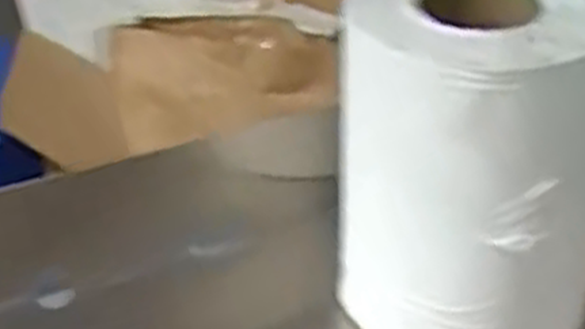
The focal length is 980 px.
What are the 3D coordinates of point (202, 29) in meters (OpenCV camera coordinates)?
(-0.151, -0.228, 1.652)

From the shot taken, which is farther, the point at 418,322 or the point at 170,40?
the point at 170,40

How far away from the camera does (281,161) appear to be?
2.559 feet

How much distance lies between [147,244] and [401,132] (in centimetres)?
23.7

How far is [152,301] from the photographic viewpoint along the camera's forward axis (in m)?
0.748

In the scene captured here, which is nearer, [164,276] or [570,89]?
[570,89]

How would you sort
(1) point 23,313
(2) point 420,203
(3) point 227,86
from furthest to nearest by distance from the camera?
(3) point 227,86 > (1) point 23,313 > (2) point 420,203

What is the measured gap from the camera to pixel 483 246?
60.1 centimetres

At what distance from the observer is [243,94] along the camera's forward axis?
53.85 inches

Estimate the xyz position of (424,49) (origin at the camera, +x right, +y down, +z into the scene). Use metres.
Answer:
(0.075, -0.065, 0.550)

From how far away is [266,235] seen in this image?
76.2 cm

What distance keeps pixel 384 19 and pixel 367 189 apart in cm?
11.3

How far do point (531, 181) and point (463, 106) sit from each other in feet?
0.220

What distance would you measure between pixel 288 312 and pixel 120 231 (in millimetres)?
153

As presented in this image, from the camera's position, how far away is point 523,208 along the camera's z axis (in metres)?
0.578

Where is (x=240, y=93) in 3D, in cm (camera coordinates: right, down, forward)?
(-7.2, -10.0, 136.7)

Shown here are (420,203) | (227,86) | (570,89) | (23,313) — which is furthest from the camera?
(227,86)

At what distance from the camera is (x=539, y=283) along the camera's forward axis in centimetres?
61.7

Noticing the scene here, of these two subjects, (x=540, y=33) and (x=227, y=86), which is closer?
(x=540, y=33)

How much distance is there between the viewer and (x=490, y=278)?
0.612m

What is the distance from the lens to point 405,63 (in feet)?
1.830

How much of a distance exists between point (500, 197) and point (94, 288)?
0.312 metres

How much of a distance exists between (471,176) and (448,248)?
0.060 meters
